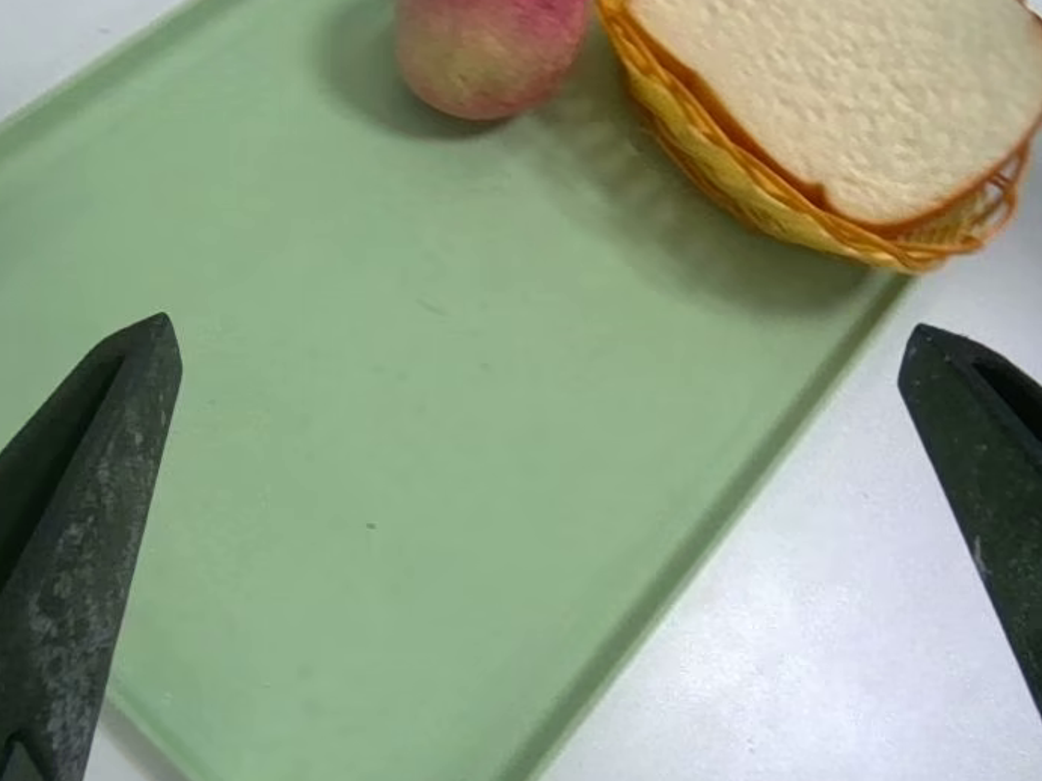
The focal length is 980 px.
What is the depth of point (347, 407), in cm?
32.1
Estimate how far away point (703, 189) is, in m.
0.371
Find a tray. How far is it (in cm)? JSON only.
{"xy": [513, 358], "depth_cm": 33.9}
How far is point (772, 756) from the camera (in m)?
0.308
